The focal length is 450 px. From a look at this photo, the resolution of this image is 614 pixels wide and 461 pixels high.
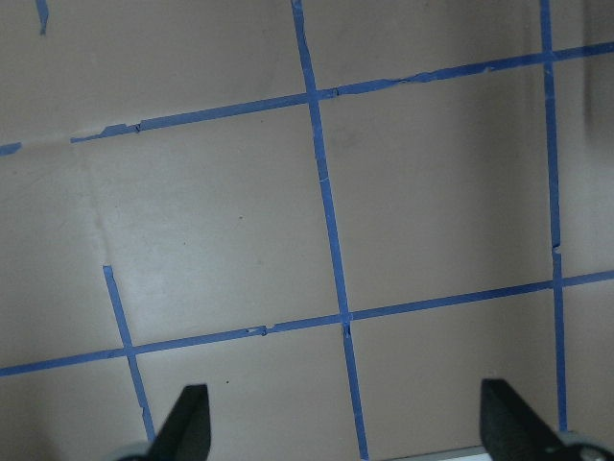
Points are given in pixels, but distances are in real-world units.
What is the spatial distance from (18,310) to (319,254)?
34.0 cm

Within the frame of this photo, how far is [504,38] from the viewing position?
44.0 cm

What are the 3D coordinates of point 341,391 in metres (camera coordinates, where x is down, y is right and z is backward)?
(0.187, 0.037, -0.520)

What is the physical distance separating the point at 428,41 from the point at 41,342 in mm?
526

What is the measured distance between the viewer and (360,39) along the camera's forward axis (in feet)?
1.44

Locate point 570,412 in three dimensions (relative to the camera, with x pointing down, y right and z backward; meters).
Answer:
(0.217, 0.312, -0.530)

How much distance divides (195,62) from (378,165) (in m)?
0.21

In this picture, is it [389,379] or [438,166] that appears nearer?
[438,166]

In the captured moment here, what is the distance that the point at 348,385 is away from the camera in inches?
20.41

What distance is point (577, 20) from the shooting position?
437 mm

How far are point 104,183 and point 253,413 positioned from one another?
308 millimetres

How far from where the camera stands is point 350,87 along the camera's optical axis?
0.45m

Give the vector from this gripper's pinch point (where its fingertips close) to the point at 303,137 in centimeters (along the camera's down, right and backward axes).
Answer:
(-15.3, -1.7, -29.7)

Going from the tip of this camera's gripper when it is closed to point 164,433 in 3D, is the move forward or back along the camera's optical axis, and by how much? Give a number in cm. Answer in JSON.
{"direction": "back", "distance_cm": 4.5}

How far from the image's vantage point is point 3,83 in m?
0.44

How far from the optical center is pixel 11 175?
0.46 metres

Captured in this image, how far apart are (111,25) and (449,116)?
1.134ft

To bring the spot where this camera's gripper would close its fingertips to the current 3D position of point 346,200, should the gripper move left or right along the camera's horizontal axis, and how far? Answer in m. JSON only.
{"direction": "right", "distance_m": 0.028}

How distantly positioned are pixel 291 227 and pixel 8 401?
15.42 inches

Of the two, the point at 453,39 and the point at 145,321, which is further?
the point at 145,321

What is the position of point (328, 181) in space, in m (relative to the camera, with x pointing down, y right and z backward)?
(-0.052, 0.021, -0.467)

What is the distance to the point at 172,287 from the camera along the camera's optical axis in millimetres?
490

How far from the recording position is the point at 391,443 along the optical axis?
1.758 feet

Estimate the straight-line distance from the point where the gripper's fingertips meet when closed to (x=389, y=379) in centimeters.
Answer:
38.4

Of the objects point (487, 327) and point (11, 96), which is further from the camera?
point (487, 327)
